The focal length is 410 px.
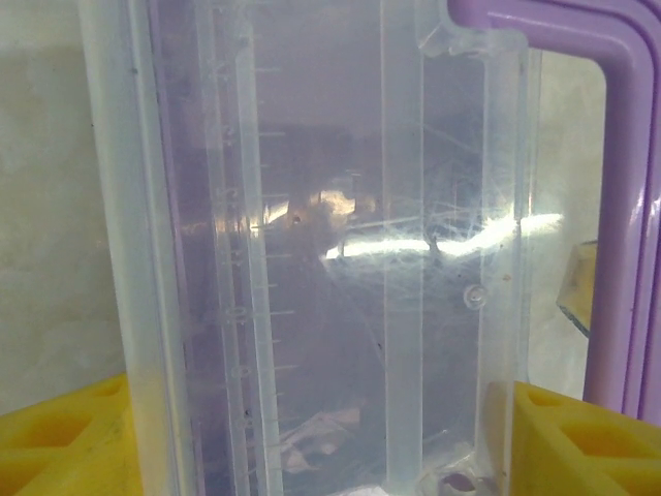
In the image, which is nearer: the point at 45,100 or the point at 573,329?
the point at 45,100

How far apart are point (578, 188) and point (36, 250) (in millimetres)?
435

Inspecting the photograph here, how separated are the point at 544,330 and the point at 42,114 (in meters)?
0.42

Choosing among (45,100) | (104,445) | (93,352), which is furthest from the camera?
(93,352)

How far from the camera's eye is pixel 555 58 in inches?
13.58

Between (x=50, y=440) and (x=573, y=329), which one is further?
(x=573, y=329)

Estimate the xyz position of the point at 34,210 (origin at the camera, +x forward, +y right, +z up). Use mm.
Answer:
(161, -116, 16)

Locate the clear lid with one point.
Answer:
(310, 259)

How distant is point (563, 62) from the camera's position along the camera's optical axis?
13.88 inches

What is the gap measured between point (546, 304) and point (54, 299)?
1.286 feet

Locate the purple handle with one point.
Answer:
[625, 207]

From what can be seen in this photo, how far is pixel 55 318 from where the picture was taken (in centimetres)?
17.0

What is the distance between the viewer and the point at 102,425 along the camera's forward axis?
0.07 m

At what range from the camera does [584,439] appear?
0.228 ft

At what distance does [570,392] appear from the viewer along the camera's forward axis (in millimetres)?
435

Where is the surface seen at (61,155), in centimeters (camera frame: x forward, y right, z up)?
(16.4, -10.7, 3.9)

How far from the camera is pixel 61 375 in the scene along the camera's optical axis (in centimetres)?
17.4

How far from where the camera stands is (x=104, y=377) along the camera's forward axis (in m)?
0.18

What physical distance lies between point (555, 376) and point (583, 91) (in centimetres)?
27.9
